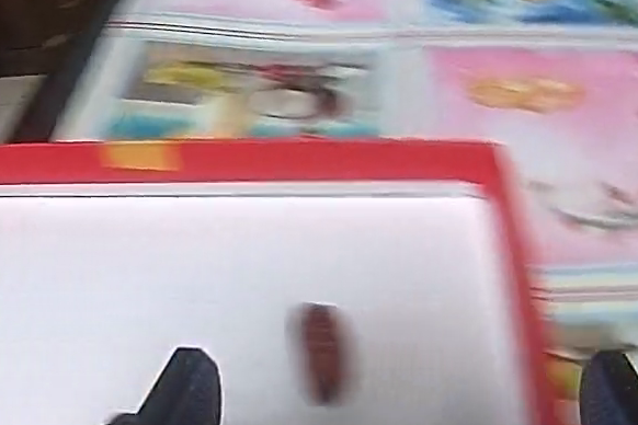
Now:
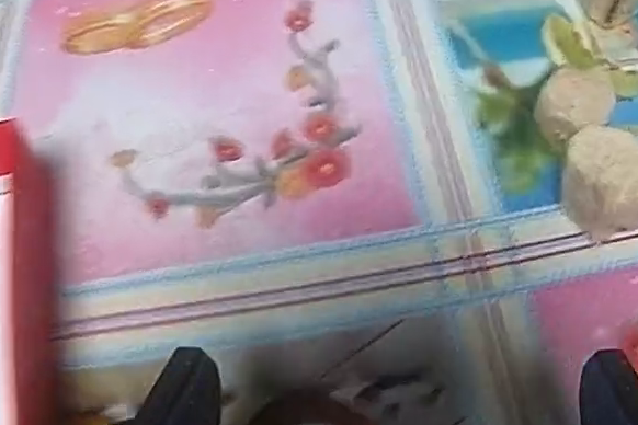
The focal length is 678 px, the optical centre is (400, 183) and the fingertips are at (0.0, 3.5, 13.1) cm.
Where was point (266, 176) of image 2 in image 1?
out of view
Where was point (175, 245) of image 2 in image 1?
[591, 250]
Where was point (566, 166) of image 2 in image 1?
out of view
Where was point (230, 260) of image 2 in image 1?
[631, 264]
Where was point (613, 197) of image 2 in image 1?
out of view
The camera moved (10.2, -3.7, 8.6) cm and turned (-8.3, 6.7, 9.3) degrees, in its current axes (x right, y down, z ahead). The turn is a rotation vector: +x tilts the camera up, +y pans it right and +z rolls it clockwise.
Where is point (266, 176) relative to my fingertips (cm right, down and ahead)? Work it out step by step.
Same point in image 1: out of view, so can't triangulate
Depth ~ 18.1 cm
Right of the camera = (x - centre x) * depth / focal length = (266 - 400) * 18.1 / 678 = -3.6 cm
Down from the camera = (y - centre y) * depth / focal length = (176 - 183) * 18.1 / 678 = -0.2 cm
Offset = (right, down, depth) - fingertips = (-3.6, -0.2, 18.1) - (0.0, 3.5, 13.1) = (-3.6, -3.7, 5.0) cm
Between the fingers? no
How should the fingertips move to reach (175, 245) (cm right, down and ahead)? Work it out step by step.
Same point in image 1: (591, 250)
Lens distortion: small
Corrected for the turn = (591, 250) rotated by (8.3, -6.7, -9.3) degrees = (508, 127)
Shift in x = 508 - 175 = 333 px
Pixels from centre = 508 - 400 = 108 px
Depth = (focal length * move right - pixels from centre * move ahead) / shift = (678 * 10.2 - 108 * 8.6) / 333 = (6915.6 - 928.8) / 333 = 5986.8 / 333 = 18.0 cm
Right of the camera ~ -6.2 cm
Down from the camera ~ 1.7 cm
Offset = (right, down, depth) - fingertips = (-6.2, 1.7, 18.0) - (0.0, 3.5, 13.1) = (-6.2, -1.8, 4.9) cm
Between the fingers? no
